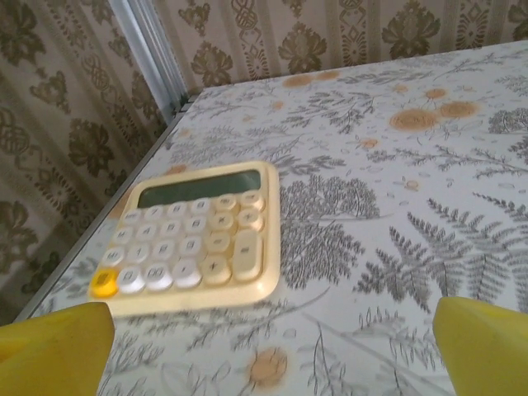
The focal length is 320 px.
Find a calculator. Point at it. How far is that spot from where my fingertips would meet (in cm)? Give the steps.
Where the fingertips would meet: pixel (273, 316), depth ≈ 9.4 cm
Calculator: pixel (195, 243), depth ≈ 20.6 cm
Forward = object depth − fingertip depth = 20.6 − 9.4 = 11.2 cm
Right of the fingertips ≈ -4.8 cm
Down from the fingertips ≈ -0.5 cm
Straight-line distance = √(forward² + right² + down²) = √(11.2² + (-4.8)² + (-0.5)²) = 12.2 cm
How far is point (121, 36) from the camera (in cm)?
43.6
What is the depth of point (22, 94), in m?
0.308
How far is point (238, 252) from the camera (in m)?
0.193
